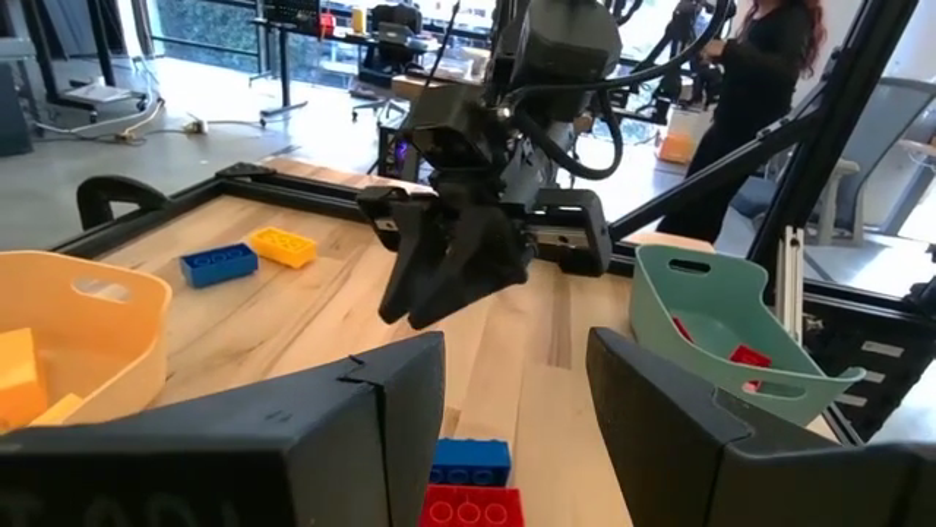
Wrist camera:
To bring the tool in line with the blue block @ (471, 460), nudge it left.
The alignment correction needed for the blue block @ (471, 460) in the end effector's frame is 0.011 metres left and 0.158 metres down.
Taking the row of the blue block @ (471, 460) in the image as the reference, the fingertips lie above it.
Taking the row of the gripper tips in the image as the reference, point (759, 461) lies below it.
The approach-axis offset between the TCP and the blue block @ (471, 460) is 0.140 metres.
